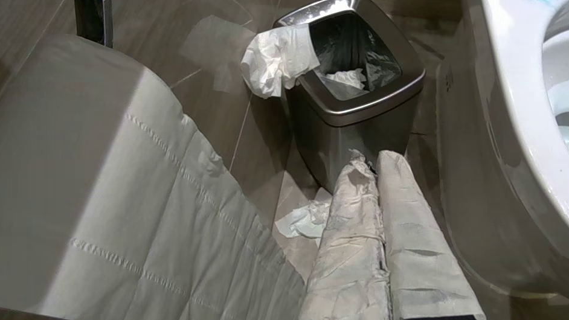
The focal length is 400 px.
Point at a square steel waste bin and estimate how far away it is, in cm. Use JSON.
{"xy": [361, 121], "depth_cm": 55.2}
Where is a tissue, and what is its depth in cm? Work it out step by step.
Position in the image: (280, 57)
Endpoints: (241, 72), (314, 51)
Size in the image = √((314 - 241)² + (72 - 51)²) = 76 px
True size ≈ 10.2 cm
Distance from the camera = focal length × true size / size in the image = 400 × 10.2 / 76 = 53.7 cm
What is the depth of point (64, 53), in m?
0.151
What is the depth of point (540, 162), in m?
0.358
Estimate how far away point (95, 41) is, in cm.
16.0
